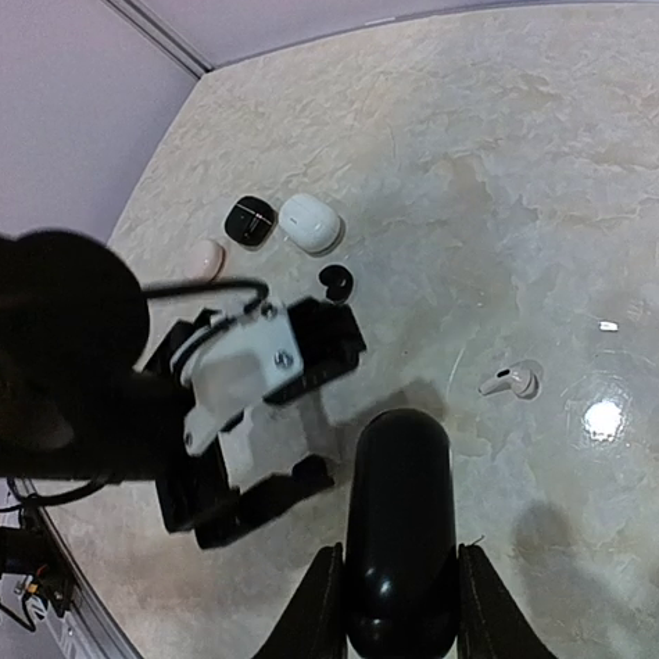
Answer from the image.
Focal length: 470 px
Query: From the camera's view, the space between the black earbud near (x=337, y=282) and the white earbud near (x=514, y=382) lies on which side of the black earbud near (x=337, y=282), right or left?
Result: right
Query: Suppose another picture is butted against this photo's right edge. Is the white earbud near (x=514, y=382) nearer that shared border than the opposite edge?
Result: yes
